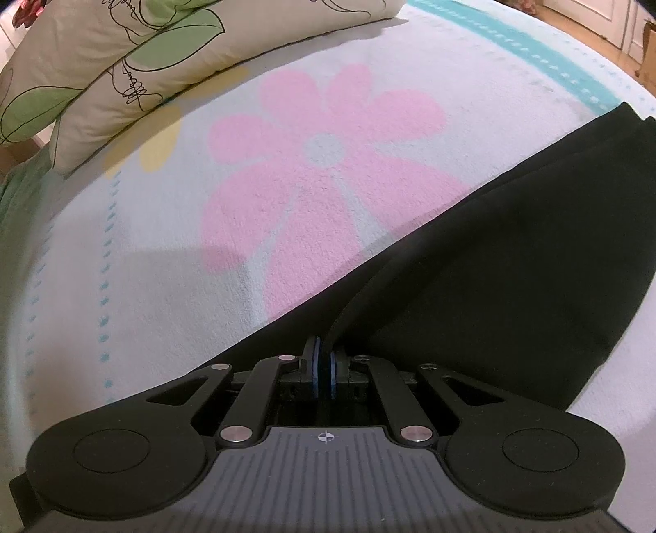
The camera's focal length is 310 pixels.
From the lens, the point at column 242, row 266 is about 15.0cm away.
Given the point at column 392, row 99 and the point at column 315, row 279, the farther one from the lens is the point at column 392, row 99.
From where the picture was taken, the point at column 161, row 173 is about 20.7cm away.
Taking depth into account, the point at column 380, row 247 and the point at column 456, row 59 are 22.6cm apart.
